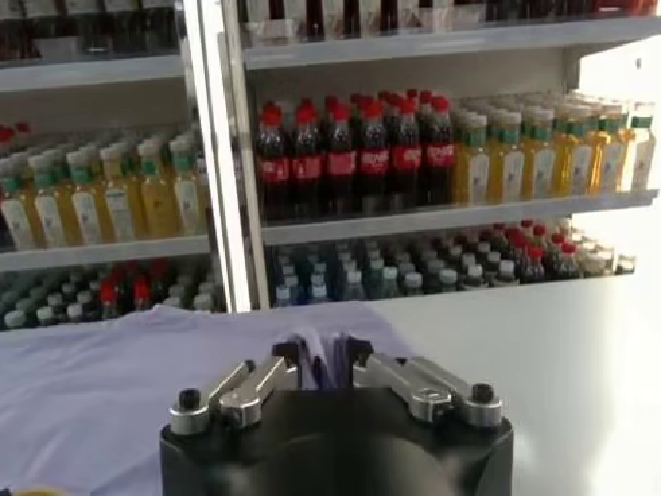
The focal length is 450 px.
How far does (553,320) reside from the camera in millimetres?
397

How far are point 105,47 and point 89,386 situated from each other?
773 millimetres

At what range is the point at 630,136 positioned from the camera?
976 millimetres

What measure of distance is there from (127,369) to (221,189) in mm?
498

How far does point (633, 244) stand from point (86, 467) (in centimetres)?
125.0

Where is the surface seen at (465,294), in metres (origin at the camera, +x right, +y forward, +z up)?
(0.133, 0.449, -0.046)

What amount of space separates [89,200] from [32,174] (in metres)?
0.14

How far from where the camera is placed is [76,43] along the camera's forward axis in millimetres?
849

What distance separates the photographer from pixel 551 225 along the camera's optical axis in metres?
1.19

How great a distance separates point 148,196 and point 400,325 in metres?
0.71

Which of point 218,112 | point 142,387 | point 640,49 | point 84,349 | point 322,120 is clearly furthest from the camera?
point 640,49

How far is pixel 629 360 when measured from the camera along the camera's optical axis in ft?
1.11

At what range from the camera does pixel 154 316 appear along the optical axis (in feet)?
1.42

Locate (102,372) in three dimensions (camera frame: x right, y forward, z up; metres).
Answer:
(-0.186, 0.353, -0.101)

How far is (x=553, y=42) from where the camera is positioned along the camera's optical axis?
903 millimetres

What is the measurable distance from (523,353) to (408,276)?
0.67 metres

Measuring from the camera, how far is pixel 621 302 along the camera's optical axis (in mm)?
420

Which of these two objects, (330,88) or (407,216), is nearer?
(407,216)

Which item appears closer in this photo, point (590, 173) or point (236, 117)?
point (236, 117)

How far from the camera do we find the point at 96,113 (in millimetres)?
1166

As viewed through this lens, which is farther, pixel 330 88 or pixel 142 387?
pixel 330 88

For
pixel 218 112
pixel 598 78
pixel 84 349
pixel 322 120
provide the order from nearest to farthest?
pixel 84 349 < pixel 218 112 < pixel 322 120 < pixel 598 78

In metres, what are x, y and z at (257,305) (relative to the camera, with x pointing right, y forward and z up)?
(-0.153, 0.930, -0.120)
